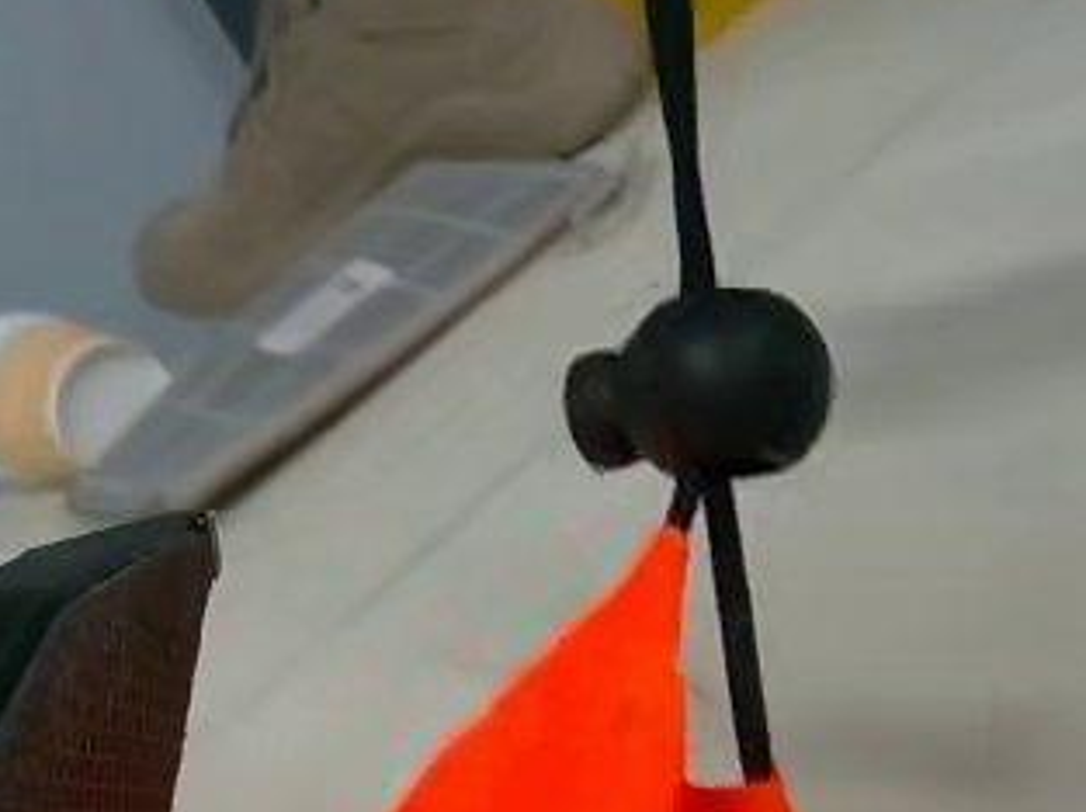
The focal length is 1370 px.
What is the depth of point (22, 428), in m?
0.54
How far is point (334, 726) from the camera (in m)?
0.27
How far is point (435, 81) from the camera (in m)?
0.58
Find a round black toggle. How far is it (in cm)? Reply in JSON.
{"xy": [723, 383], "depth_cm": 11.0}
